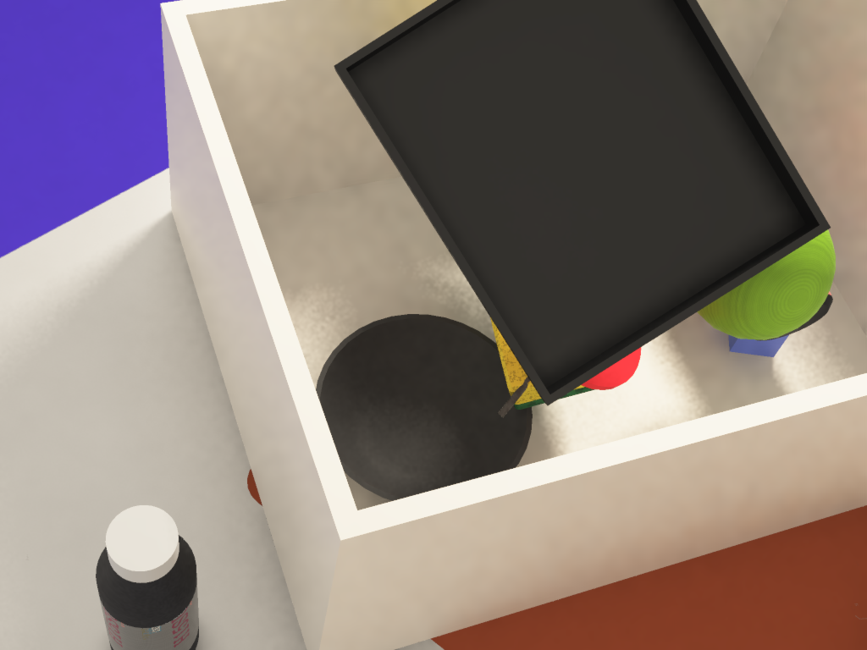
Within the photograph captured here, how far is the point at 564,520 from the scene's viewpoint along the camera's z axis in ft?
1.89

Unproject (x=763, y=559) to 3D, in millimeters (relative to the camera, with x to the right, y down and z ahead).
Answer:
(183, 130, 714)

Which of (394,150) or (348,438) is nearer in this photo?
(394,150)

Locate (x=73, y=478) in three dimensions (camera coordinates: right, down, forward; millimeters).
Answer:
(-191, 82, 683)

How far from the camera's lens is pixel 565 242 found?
0.61 metres

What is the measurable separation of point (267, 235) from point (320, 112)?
0.09m

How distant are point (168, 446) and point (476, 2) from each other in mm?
290

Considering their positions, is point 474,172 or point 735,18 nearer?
point 474,172

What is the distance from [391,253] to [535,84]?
0.21m

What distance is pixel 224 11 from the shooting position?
2.129 feet

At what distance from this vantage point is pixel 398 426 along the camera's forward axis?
0.72 metres

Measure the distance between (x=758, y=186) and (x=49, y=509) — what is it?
395mm

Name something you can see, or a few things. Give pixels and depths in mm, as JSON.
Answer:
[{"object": "tray", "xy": [582, 168], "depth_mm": 609}, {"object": "bowl", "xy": [420, 406], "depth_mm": 728}]

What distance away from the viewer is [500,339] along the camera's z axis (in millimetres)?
696

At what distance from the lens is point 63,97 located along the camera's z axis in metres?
1.79

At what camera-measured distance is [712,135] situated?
61.0 centimetres

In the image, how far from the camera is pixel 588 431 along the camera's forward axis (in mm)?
739

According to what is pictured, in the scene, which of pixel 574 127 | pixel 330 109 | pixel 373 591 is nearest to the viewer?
pixel 373 591
